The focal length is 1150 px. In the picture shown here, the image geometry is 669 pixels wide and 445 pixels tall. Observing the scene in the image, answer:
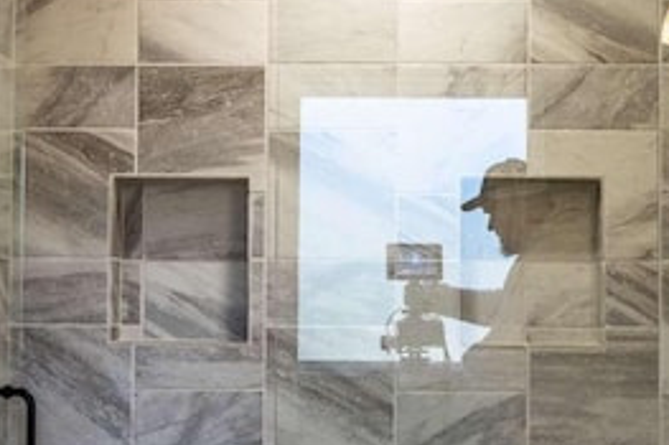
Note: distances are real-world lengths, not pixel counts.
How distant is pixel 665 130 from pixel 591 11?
363 millimetres

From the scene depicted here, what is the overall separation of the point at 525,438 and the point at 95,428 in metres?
1.12

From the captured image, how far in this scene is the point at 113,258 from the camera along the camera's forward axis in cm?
306

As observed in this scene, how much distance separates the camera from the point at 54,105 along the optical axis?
3.09 meters

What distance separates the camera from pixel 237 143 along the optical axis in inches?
119

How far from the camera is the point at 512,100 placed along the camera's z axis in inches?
115

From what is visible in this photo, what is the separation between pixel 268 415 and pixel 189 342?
0.94ft

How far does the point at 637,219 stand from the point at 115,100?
1391 mm

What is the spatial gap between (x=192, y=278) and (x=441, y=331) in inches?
26.8

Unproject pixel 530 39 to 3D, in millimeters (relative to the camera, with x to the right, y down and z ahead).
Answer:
(503, -468, 2942)

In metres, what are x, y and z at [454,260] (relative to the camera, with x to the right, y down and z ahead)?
(0.30, 0.10, 2.85)

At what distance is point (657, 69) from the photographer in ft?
9.35

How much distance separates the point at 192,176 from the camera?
303 cm

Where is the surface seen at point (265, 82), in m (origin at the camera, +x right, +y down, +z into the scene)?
(-0.18, -0.36, 3.02)

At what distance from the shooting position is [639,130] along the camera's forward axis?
2846 millimetres

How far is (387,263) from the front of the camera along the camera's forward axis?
2872 millimetres

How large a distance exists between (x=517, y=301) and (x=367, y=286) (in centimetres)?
38

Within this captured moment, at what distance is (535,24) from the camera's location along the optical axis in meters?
2.95
